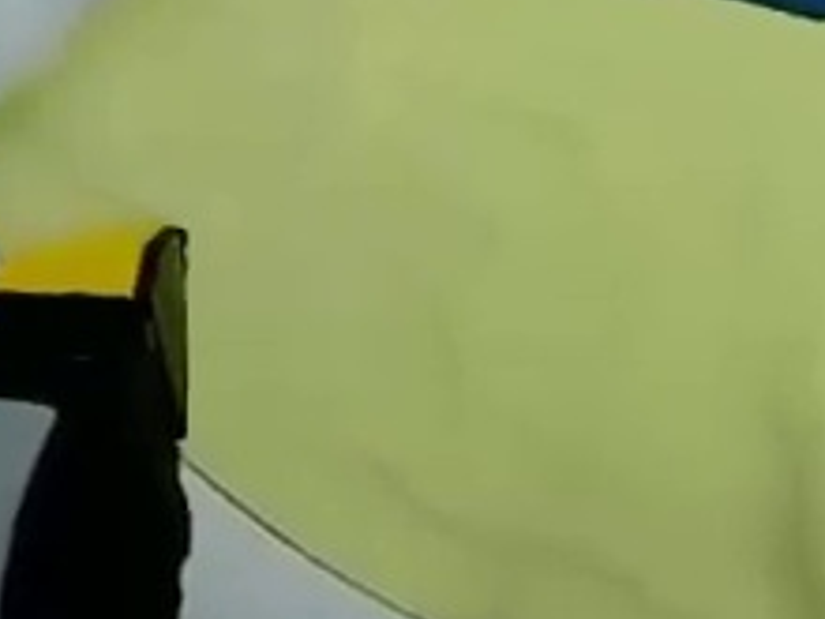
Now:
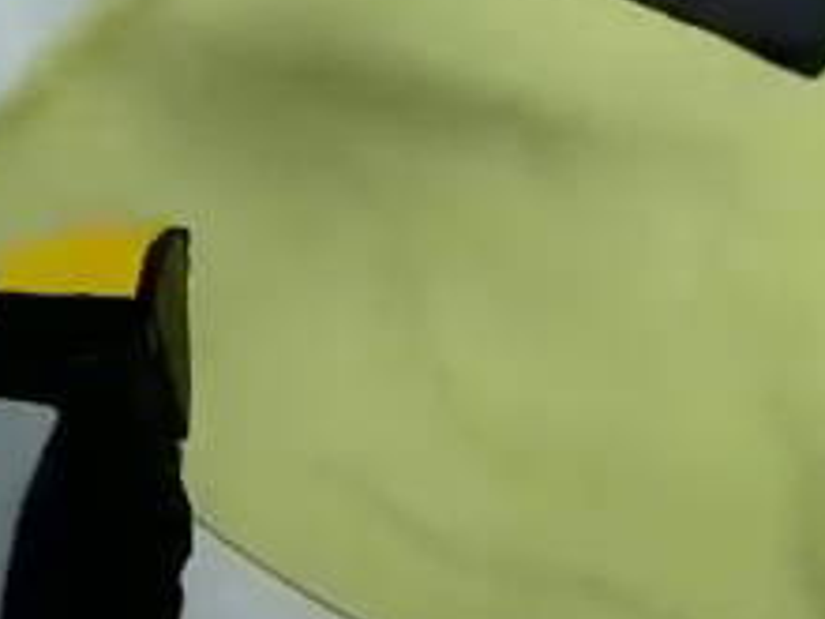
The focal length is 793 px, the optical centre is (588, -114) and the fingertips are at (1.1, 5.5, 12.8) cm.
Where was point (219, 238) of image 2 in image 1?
[238, 214]
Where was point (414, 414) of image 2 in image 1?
[418, 394]
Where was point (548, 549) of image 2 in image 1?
[541, 526]
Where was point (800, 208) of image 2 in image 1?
[806, 223]
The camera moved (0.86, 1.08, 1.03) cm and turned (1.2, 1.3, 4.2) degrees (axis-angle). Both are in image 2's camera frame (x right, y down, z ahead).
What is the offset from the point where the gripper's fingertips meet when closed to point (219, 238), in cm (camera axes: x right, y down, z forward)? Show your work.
Same point in image 1: (238, 214)
Lens distortion: too large to triangulate
Estimated depth ≈ 20.9 cm
Right of the camera ≈ -11.5 cm
Down from the camera ≈ 10.9 cm
Offset = (right, down, depth) − fingertips = (-11.5, 10.9, 20.9) − (1.1, 5.5, 12.8) = (-12.6, 5.4, 8.1) cm
Between the fingers? no
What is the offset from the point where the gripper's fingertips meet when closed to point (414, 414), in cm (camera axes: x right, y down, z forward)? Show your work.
Same point in image 1: (418, 394)
Lens distortion: too large to triangulate
Estimated depth ≈ 16.3 cm
Right of the camera ≈ -4.4 cm
Down from the camera ≈ 13.2 cm
Offset = (right, down, depth) − fingertips = (-4.4, 13.2, 16.3) − (1.1, 5.5, 12.8) = (-5.5, 7.7, 3.5) cm
Between the fingers? no
